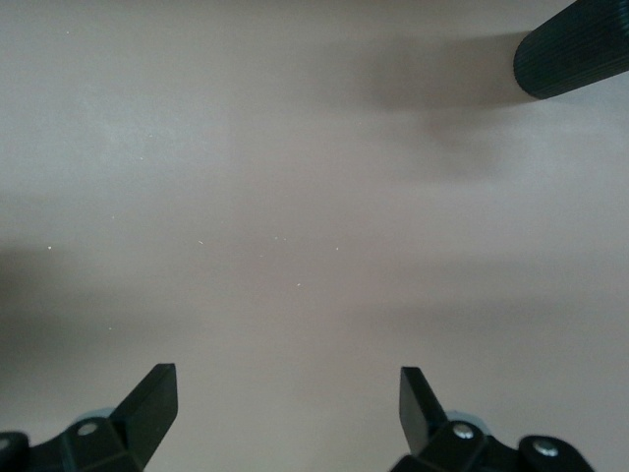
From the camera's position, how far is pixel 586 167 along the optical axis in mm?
558

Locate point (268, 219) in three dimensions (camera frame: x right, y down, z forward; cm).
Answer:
(-7.0, -2.6, 55.7)

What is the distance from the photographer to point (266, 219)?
1.827ft

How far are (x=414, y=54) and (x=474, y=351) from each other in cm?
45.4

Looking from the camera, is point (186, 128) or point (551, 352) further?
point (551, 352)

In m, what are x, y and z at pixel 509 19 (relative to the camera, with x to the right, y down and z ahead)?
(0.269, -0.305, 0.526)

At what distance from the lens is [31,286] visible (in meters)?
0.562

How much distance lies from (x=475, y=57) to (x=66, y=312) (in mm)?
705

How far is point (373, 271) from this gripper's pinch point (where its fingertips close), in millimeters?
419

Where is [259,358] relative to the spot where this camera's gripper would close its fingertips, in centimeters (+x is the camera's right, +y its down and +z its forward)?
(-7.7, 12.7, 42.4)

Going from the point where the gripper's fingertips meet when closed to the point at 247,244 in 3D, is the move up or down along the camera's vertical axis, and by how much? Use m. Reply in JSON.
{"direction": "up", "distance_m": 0.050}

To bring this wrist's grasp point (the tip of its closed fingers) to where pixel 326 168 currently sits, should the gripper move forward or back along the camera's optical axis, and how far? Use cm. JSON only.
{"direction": "forward", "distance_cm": 38.5}

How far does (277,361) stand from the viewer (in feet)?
1.933

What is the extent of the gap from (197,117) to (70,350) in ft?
1.325

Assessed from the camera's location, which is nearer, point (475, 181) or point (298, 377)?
point (475, 181)

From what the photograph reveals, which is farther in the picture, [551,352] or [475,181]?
[551,352]

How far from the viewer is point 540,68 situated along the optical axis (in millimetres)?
478

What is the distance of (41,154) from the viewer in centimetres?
53.5

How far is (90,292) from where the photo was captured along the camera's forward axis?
0.566 meters

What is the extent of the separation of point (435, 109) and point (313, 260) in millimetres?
280

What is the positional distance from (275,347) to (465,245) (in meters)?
0.327

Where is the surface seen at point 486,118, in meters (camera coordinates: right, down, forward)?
(0.245, -0.171, 0.544)

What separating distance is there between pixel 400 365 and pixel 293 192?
1.036ft

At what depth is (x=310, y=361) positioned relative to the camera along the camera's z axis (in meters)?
0.590

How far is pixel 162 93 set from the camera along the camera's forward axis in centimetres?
52.8
